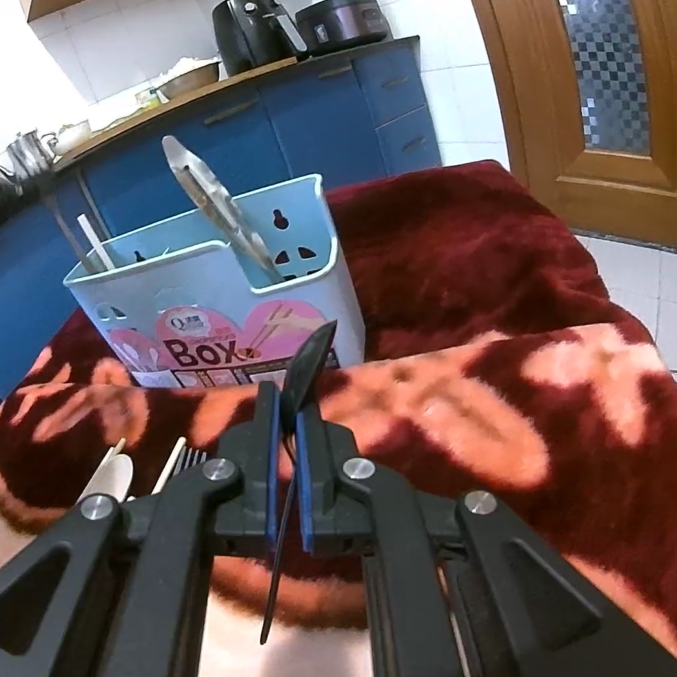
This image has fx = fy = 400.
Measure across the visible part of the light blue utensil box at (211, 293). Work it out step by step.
Physical size ≈ 12.6 cm
Edge pixels: (187, 212), (238, 384)
Size in pixels = sqrt((238 - 187)^2 + (384 - 212)^2) = 179 px
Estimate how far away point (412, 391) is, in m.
0.204
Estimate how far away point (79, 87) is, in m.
1.017
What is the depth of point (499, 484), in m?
0.140
